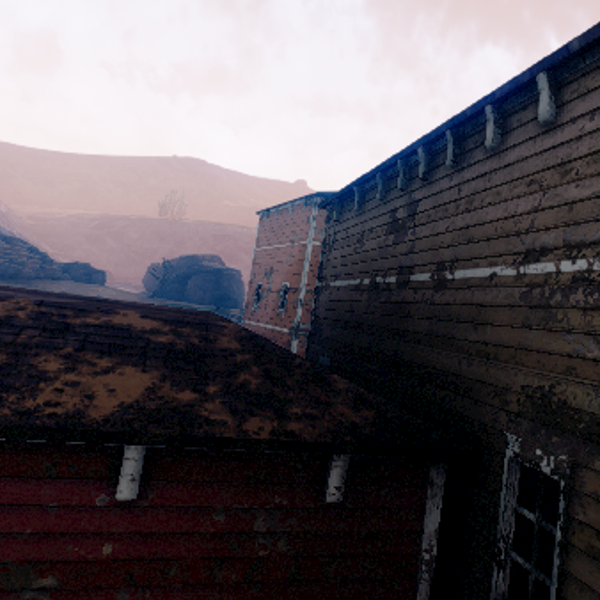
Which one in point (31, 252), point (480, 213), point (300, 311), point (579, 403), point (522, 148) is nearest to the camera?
point (579, 403)

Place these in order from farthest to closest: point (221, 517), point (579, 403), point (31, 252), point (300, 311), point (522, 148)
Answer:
point (31, 252) → point (300, 311) → point (522, 148) → point (221, 517) → point (579, 403)

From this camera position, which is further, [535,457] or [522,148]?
[522,148]

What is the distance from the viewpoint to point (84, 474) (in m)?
5.19

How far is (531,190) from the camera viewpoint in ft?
18.4

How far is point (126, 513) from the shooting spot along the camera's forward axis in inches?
207

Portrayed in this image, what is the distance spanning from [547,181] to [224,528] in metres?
4.47

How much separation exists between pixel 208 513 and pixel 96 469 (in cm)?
101

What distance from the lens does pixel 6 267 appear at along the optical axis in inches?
2002

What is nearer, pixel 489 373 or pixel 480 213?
pixel 489 373

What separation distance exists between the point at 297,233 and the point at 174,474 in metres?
22.0

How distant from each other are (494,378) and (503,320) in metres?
0.63

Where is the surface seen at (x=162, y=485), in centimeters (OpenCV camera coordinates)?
(-110, 156, 532)

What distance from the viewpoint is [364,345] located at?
10.4 m

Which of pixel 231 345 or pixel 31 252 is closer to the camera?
pixel 231 345

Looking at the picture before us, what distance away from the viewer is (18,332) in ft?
20.4

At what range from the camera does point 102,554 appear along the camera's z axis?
17.2 ft

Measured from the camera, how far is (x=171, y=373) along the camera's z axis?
5992 millimetres

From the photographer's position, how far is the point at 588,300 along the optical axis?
457cm

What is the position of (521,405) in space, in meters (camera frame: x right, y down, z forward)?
(2.20, 1.03, 5.40)

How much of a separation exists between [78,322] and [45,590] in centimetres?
259

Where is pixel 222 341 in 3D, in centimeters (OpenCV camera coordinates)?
(-81, 45, 688)

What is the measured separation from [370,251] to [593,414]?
6861 mm
